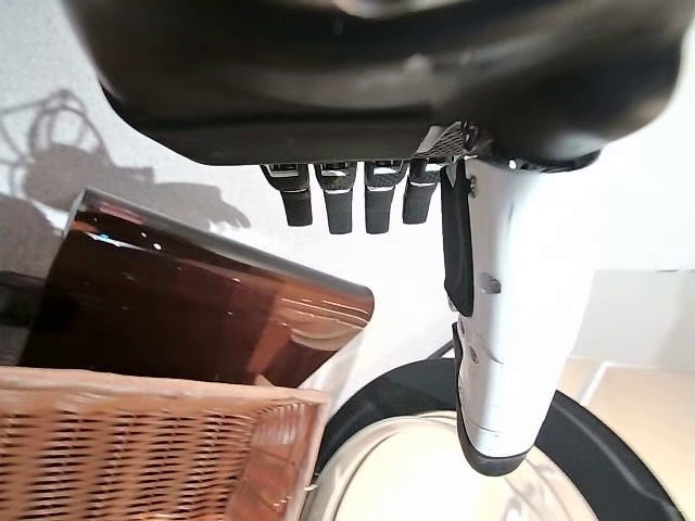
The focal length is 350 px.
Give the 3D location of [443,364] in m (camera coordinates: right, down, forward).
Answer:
(0.094, 0.116, 0.378)

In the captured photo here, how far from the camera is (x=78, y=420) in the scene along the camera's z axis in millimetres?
208

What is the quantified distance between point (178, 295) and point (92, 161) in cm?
27.9

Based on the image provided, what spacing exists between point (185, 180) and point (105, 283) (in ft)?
0.92

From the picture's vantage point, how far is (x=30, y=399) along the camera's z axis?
18.9 centimetres

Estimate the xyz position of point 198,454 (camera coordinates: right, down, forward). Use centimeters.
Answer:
(-11.6, 14.4, 25.4)

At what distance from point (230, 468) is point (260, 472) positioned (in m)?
0.03

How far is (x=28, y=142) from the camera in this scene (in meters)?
0.38

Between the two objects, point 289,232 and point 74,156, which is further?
point 289,232

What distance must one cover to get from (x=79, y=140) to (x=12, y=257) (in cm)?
14.8

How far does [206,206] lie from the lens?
0.49 m

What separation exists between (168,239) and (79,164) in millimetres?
285

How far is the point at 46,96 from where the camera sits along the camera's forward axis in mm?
385

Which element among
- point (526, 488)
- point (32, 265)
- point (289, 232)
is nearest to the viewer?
point (526, 488)

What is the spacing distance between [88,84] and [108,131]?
57 mm

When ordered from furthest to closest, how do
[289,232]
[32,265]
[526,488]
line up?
[289,232]
[32,265]
[526,488]

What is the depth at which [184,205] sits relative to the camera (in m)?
0.47

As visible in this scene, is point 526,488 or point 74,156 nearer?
point 526,488

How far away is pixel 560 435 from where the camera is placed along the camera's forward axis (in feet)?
0.91

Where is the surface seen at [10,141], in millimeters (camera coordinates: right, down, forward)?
(-371, -124, 367)

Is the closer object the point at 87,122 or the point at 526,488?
the point at 526,488

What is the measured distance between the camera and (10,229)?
369mm

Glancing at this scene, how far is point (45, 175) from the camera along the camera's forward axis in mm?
386
